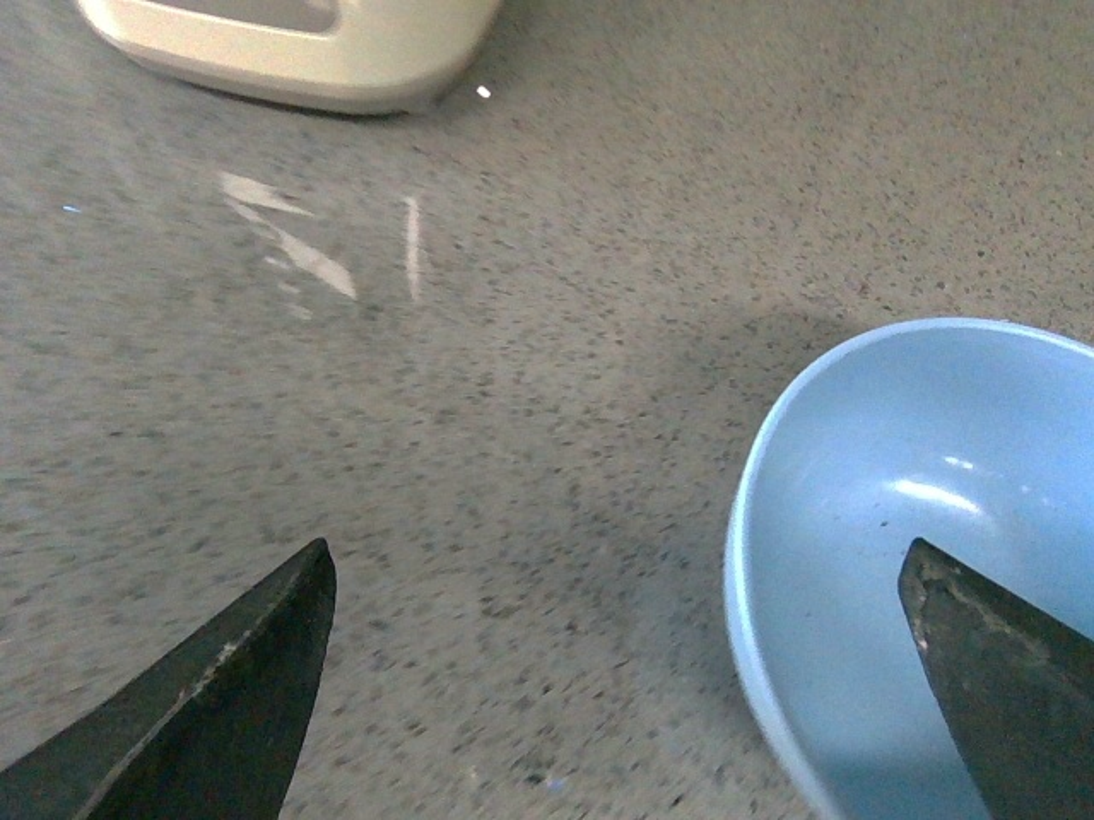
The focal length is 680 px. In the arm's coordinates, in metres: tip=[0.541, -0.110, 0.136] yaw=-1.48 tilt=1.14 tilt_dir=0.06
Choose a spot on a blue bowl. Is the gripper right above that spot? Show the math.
Blue bowl: pixel (944, 431)
Spot straight below the gripper: (551, 694)
Error right in the image: about 0.103 m
Error up in the image: about 0.063 m
Image right, in the arm's axes = (cos(yaw), sin(yaw)) = (cos(-1.48), sin(-1.48)) = (0.091, -0.996)
Image up, in the arm's axes = (-sin(yaw), cos(yaw)) = (0.996, 0.091)
Move = error right * image right + error up * image up = 0.103 * (0.091, -0.996) + 0.063 * (0.996, 0.091) = (0.072, -0.097) m
Goal = tip + move = (0.541, -0.110) + (0.072, -0.097) = (0.613, -0.207) m
Length of the move = sqrt(0.072^2 + (-0.097)^2) = 0.121 m
Lined up (within 0.02 m)? 0.121 >= 0.02, so no
